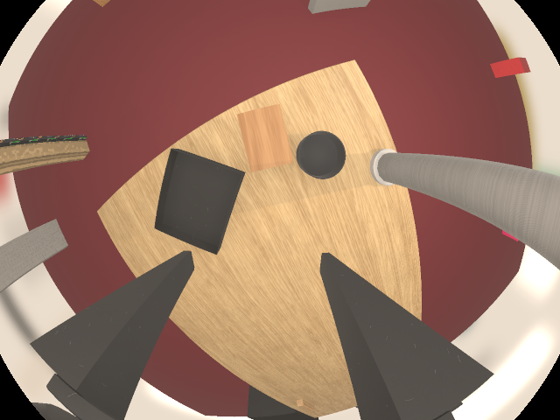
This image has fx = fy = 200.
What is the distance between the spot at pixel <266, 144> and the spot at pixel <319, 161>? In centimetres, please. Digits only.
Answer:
15.1
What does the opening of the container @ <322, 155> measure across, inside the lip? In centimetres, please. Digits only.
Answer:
9.3
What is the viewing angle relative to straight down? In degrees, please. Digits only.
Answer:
16
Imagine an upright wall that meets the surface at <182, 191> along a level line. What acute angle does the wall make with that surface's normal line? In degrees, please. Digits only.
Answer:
0
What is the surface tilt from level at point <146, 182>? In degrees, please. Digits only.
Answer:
0
